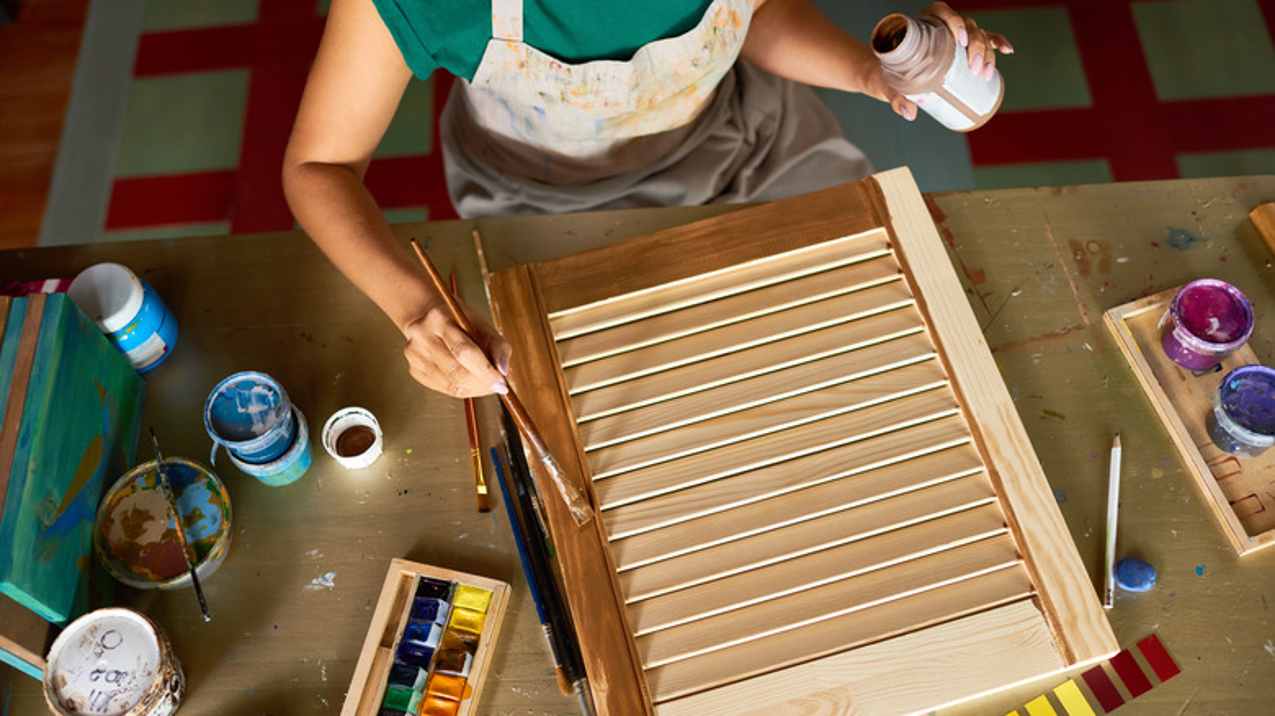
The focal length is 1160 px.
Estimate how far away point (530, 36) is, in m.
0.849
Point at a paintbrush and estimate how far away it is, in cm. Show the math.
Location: (514, 406)
Edges: (409, 239), (586, 523)
Size in the image = √((586 − 409)² + (523 − 239)²) = 335 px
Real size ≈ 21.5 cm
Distance = focal length × real size ÷ size in the image = 1160 × 21.5 ÷ 335 = 74.4 cm
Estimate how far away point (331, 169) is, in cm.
86.6
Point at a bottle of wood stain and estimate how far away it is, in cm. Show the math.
Location: (935, 71)
Edges: (876, 23), (989, 118)
Size in the image = √((989 − 876)² + (118 − 23)²) = 148 px
Real size ≈ 9.4 cm
Distance = focal length × real size ÷ size in the image = 1160 × 9.4 ÷ 148 = 73.7 cm
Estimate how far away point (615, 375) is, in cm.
77.7
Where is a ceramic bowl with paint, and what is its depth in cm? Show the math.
Location: (152, 528)
Edges: (98, 556), (228, 494)
Size in the image = √((228 − 98)² + (556 − 494)²) = 144 px
Real size ≈ 9.7 cm
Distance = focal length × real size ÷ size in the image = 1160 × 9.7 ÷ 144 = 78.1 cm
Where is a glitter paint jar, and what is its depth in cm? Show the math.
Location: (1205, 324)
Edges: (1169, 358), (1239, 291)
Size in the image = √((1239 − 1169)² + (358 − 291)²) = 97 px
Real size ≈ 6.8 cm
Distance = focal length × real size ÷ size in the image = 1160 × 6.8 ÷ 97 = 81.3 cm
